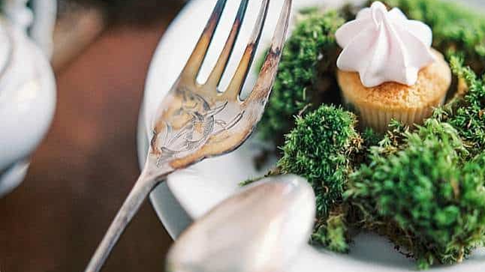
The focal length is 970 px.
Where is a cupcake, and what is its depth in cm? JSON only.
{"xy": [390, 68], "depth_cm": 34.0}
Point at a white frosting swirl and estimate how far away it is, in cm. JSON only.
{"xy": [384, 46], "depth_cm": 33.8}
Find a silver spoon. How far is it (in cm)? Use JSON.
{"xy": [235, 253], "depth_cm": 27.1}
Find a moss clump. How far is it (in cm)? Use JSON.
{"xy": [435, 156], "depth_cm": 30.6}
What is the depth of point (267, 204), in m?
0.28
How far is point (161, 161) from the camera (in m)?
0.32
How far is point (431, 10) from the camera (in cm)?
37.7
